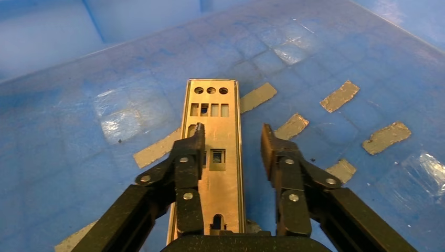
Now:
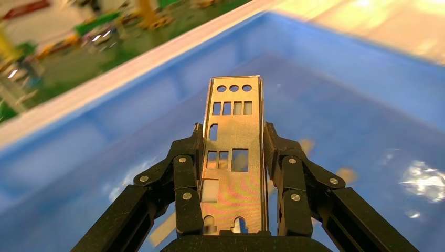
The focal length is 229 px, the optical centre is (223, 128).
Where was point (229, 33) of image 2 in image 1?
out of view
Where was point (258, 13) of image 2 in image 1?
out of view
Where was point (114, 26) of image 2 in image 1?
out of view
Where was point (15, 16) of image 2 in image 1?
out of view
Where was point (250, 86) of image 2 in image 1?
moved
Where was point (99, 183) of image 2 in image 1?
[83, 86]
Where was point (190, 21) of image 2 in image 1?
out of view
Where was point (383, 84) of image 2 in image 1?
out of view
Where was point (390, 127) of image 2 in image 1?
out of view
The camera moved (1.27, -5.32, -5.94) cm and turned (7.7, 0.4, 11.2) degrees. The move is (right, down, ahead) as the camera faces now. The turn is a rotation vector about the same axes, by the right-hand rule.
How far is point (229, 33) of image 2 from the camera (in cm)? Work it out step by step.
In image 1: out of view, so can't triangulate
Depth ≈ 35.6 cm
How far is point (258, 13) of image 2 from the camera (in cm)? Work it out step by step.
In image 1: out of view, so can't triangulate
Depth ≈ 38.3 cm
